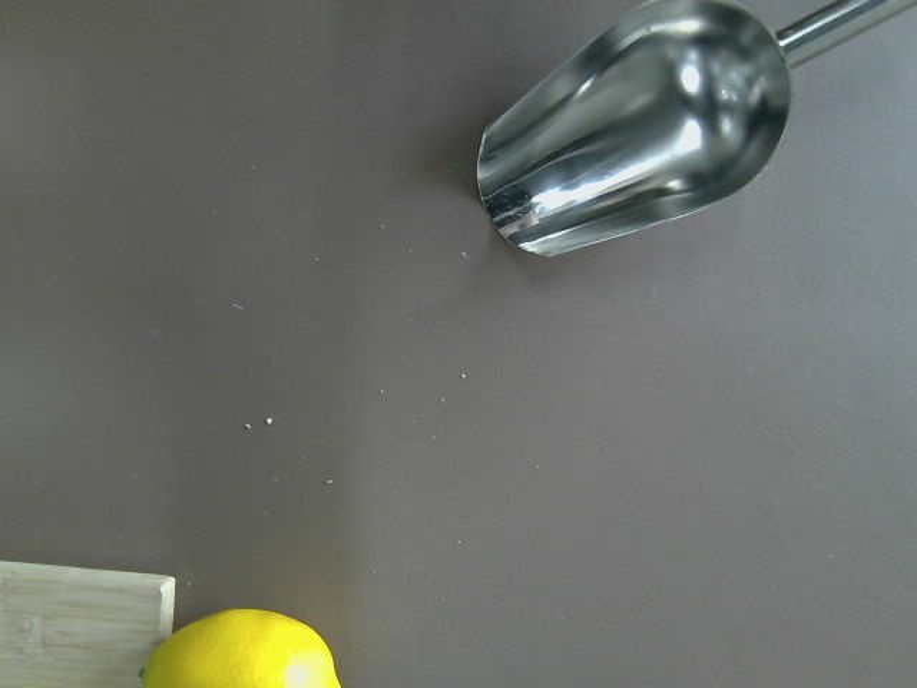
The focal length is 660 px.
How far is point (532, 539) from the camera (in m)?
0.351
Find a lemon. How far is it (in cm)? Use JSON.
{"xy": [237, 648], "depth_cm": 29.9}
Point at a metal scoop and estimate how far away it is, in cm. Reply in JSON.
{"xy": [664, 115], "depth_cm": 31.2}
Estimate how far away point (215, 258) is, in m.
0.341
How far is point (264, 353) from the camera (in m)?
0.344
